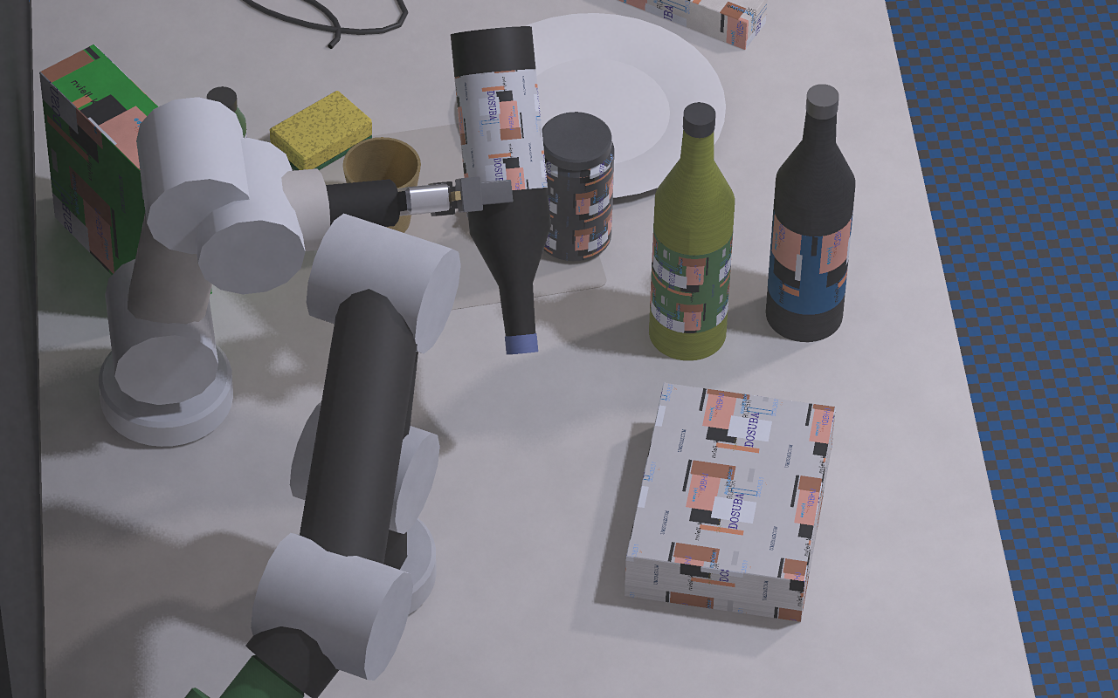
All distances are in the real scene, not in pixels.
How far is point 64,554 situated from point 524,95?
605 mm

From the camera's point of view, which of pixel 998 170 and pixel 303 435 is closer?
pixel 303 435

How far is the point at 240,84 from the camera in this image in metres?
4.366

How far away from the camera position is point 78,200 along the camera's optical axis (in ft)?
13.654

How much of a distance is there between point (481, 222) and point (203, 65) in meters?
0.585

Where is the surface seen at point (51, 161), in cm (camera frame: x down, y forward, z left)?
(-18.4, 417.2, 49.9)

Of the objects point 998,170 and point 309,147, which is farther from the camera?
point 998,170

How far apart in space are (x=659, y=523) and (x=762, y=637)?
141mm

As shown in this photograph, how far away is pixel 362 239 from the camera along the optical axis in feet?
12.055

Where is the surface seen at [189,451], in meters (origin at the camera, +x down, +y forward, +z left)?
(0.098, 4.033, 0.351)

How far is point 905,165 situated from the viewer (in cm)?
430.2

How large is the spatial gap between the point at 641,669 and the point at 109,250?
70.8 centimetres

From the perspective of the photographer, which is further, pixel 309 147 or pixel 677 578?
pixel 309 147

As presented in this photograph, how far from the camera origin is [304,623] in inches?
137.68

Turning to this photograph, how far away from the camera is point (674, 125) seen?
4.326 metres

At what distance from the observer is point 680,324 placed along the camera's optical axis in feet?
13.392

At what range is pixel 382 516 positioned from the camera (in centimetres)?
356.3
